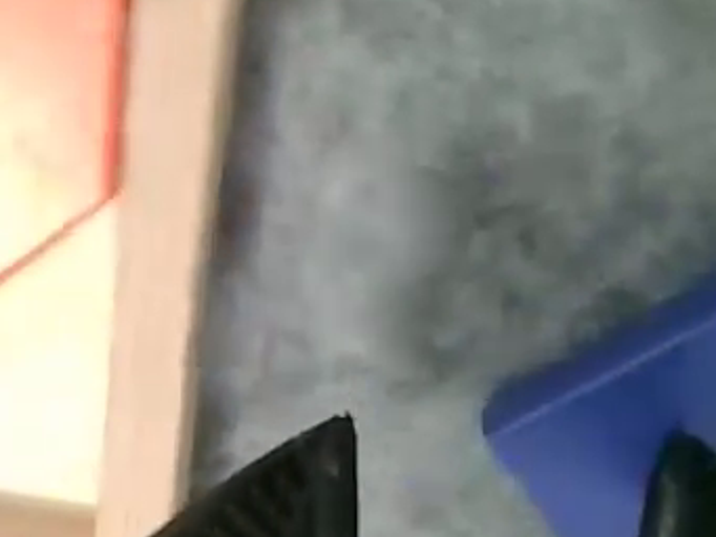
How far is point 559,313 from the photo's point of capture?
0.393 feet

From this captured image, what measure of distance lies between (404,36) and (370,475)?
6.1 cm

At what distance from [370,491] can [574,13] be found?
7.1 cm

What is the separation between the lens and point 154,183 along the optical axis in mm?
107

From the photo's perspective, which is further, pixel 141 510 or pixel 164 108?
pixel 141 510

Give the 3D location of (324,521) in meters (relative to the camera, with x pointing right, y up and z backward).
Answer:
(-0.004, -0.030, -0.111)

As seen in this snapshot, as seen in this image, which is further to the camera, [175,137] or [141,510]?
[141,510]

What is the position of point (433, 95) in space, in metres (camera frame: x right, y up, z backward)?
(0.009, 0.020, -0.109)

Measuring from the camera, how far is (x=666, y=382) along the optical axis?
0.115 metres

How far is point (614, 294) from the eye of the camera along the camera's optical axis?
0.387ft

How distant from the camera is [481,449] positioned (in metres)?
0.130

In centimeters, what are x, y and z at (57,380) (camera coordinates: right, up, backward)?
(-3.9, -1.5, -12.5)

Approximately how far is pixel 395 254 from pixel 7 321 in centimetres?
4.9

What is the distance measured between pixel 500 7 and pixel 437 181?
0.021 m

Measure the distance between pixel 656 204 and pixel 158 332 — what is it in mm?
61

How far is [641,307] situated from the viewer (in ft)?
0.388

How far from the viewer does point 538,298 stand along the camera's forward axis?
119mm

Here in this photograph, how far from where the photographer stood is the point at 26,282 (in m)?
0.119

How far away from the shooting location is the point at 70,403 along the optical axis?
127mm
